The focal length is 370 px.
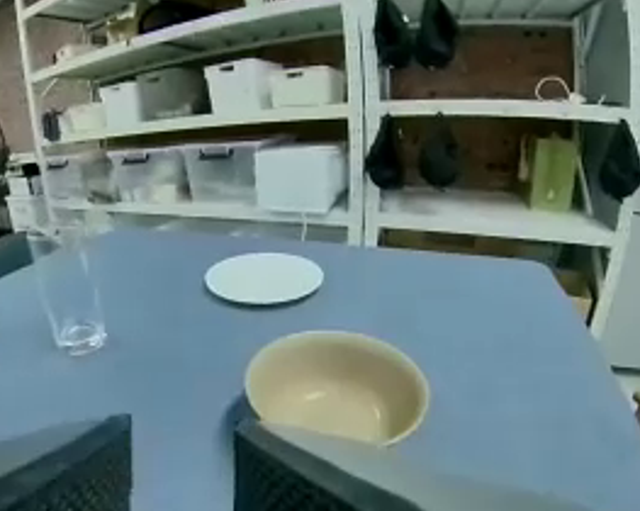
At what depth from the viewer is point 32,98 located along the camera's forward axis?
1.669 metres

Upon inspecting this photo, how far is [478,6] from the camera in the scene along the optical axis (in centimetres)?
139.4

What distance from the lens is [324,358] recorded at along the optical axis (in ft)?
0.961

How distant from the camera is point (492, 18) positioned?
5.246ft

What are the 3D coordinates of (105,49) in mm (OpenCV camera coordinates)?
(-987, -1049, 1457)

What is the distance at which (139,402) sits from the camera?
0.261m

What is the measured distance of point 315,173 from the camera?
1.407 metres

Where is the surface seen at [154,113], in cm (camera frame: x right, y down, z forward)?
(-76.0, -70.2, 157.7)

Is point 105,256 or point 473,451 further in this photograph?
point 105,256

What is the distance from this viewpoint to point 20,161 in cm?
214.1

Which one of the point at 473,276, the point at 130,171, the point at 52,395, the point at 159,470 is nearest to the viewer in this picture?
the point at 159,470

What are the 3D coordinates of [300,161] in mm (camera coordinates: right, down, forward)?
(-64, -354, 1401)

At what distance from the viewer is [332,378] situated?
0.292m

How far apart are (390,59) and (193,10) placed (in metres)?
0.847

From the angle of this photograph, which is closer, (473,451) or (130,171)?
(473,451)

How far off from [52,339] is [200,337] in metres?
0.168

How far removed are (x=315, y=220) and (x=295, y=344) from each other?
1226 millimetres

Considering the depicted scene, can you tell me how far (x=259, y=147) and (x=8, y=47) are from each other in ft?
9.793

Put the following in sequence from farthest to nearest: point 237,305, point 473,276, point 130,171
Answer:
point 130,171 → point 473,276 → point 237,305

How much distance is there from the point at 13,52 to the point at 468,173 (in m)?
3.739

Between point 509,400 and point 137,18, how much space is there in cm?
199.5

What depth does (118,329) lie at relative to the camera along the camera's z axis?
0.356 meters

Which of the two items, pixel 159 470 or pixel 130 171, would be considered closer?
pixel 159 470
